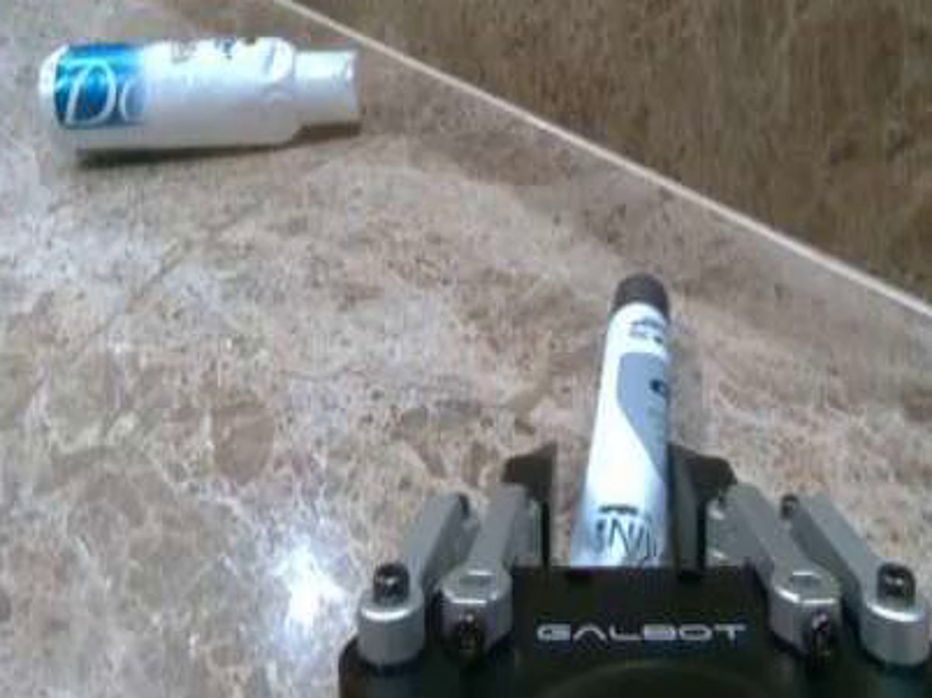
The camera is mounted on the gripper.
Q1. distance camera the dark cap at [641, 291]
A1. Maybe 25.9 centimetres.

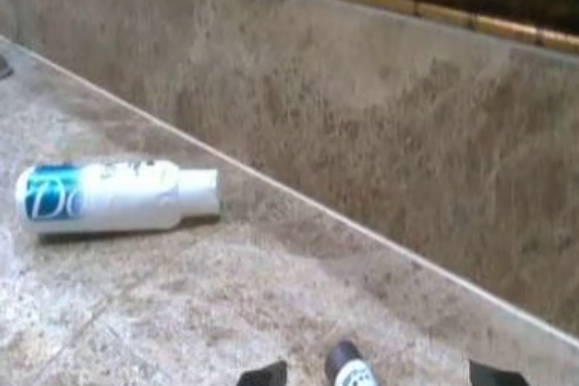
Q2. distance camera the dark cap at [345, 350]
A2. Maybe 26.0 centimetres.

